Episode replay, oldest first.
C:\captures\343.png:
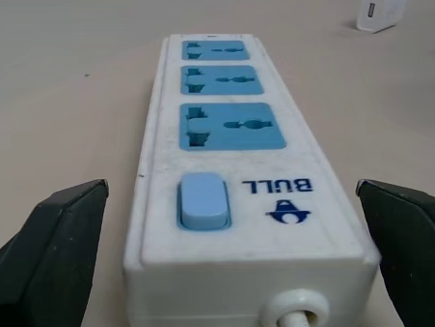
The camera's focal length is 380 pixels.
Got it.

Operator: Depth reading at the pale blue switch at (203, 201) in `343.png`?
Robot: Close to 3.5 inches.
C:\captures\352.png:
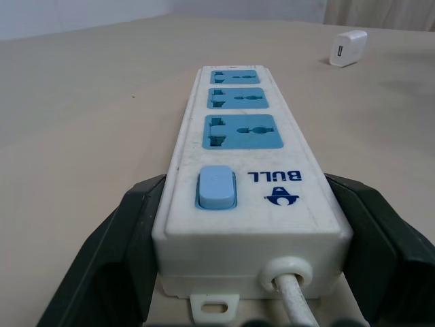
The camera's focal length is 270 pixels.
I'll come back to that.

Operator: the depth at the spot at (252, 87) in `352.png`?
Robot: 6.6 inches.
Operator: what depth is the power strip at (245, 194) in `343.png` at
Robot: 3.8 inches.
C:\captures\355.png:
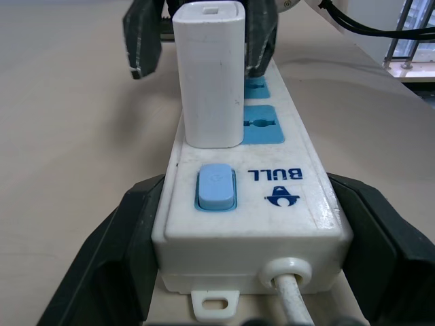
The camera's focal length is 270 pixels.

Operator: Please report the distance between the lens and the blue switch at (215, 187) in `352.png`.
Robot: Around 3.2 inches.
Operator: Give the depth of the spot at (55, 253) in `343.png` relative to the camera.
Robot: The camera is 2.6 inches from the spot at (55, 253) in `343.png`.
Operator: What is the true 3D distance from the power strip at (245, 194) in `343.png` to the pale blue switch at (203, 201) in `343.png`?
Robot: I get 0.5 inches.
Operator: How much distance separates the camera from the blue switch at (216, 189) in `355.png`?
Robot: About 3.2 inches from the camera.
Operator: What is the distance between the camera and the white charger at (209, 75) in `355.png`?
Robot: Close to 3.3 inches.
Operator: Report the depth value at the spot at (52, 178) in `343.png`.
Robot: That's 6.4 inches.
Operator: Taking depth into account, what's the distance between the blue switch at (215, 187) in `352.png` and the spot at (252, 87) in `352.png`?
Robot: About 4.1 inches, straight-line.
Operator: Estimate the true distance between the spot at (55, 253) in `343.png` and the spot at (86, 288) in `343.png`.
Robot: Roughly 0.9 inches.
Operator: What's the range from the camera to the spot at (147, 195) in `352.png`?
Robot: The spot at (147, 195) in `352.png` sits about 3.1 inches away.
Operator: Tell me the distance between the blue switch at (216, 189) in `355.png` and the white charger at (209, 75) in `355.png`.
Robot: It's about 1.4 inches.
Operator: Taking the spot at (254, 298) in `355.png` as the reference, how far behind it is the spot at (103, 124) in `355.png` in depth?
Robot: The spot at (103, 124) in `355.png` is 3.7 inches farther back.
